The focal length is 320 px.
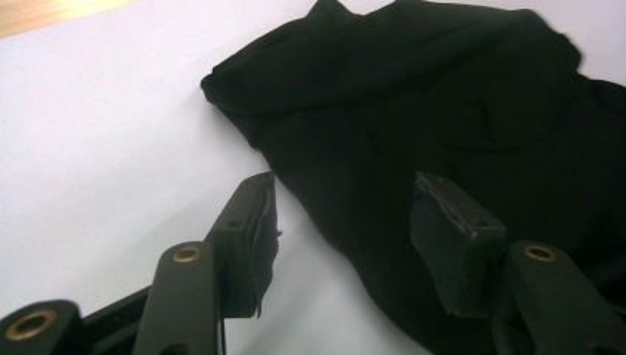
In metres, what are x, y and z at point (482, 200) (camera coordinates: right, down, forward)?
(0.076, 0.010, 0.144)

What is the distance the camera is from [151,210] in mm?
136

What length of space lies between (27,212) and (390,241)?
14.6 cm

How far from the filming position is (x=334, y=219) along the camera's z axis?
119mm

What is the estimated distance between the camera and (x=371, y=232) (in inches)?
4.52

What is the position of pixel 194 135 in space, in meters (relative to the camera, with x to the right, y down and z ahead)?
(-0.059, -0.021, 0.160)

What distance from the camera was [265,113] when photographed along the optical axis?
0.156 m

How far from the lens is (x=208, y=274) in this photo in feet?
0.197

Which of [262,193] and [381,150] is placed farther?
[381,150]

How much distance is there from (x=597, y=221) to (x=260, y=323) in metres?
0.146

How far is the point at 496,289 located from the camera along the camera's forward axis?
69mm

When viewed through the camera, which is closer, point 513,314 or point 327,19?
point 513,314

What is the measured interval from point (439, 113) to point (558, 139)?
2.59 inches

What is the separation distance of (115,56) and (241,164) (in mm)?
108

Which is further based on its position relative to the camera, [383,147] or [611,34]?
[611,34]

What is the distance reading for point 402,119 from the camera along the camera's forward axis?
0.559 feet

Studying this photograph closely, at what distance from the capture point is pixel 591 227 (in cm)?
13.3
